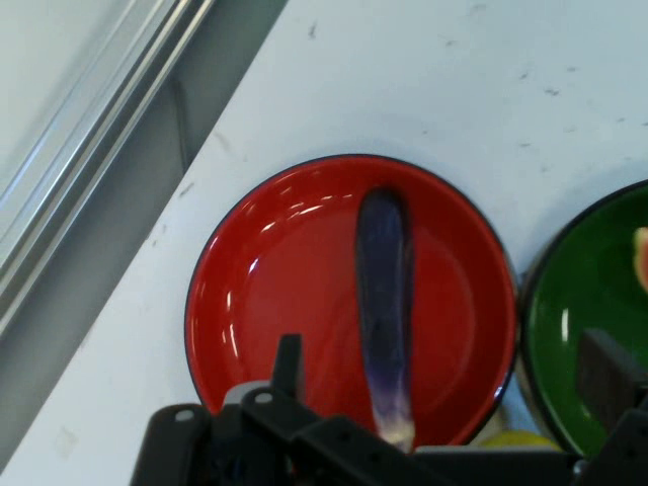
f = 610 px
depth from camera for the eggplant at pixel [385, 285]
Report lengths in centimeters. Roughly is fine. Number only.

43

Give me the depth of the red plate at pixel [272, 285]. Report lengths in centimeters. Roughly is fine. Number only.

49

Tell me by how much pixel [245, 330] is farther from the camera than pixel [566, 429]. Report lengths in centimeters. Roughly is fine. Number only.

10

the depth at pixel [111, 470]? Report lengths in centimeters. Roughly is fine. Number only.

48

